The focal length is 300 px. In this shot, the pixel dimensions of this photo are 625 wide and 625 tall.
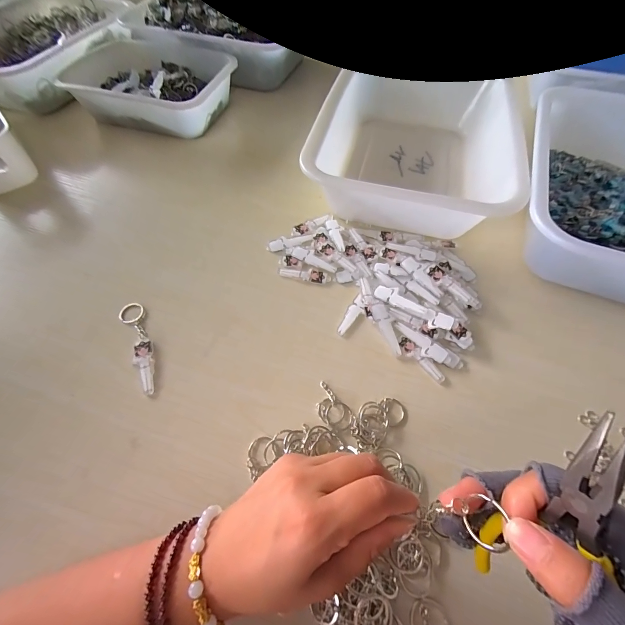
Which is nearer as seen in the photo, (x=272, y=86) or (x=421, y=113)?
(x=421, y=113)

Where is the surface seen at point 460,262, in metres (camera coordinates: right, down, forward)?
(0.177, -0.060, 0.364)

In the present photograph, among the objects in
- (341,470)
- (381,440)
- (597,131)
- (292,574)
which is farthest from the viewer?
(597,131)

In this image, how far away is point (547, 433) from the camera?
268 mm

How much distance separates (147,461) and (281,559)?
16.7cm

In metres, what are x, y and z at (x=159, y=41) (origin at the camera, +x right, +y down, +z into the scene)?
(-0.276, -0.489, 0.549)

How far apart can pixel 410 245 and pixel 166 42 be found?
585mm

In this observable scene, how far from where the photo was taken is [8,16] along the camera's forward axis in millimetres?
634

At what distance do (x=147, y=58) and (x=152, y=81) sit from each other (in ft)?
0.30

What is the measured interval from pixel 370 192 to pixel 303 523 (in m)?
0.33

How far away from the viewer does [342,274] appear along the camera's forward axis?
14.00 inches

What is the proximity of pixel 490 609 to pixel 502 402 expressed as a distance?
0.493 ft

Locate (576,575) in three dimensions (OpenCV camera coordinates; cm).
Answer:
(10.3, 10.3, 11.9)

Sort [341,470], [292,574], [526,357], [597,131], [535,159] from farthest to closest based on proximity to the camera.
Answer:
1. [597,131]
2. [535,159]
3. [526,357]
4. [341,470]
5. [292,574]

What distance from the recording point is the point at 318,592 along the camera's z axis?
155mm

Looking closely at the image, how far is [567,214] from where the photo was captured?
0.35m

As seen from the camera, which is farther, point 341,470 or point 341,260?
point 341,260

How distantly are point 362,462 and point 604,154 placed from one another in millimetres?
719

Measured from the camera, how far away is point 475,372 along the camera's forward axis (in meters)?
0.30

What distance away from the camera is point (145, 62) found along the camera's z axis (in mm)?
569

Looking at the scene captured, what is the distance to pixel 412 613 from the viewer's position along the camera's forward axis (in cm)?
20.7

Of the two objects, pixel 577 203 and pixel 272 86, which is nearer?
pixel 577 203

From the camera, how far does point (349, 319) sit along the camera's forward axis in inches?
12.81
